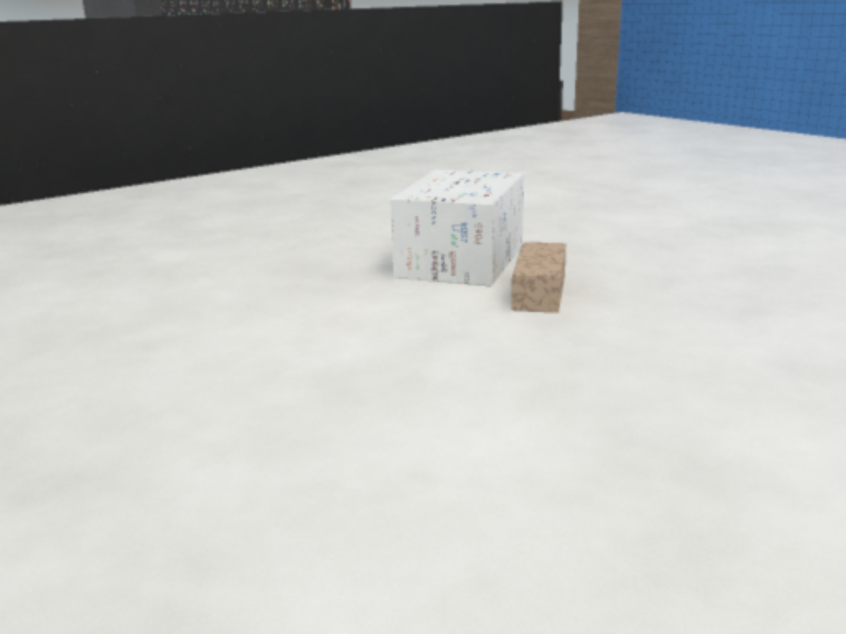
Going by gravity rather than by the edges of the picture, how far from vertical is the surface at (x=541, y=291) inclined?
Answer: 0 deg
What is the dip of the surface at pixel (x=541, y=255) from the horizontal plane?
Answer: 0 deg
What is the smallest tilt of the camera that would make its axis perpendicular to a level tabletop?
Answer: 68 deg
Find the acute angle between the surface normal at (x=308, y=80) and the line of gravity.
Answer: 90 deg
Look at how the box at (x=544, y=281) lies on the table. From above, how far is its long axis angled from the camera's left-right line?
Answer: 78 deg
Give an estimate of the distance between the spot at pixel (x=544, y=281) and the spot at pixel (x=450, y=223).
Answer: 3 in
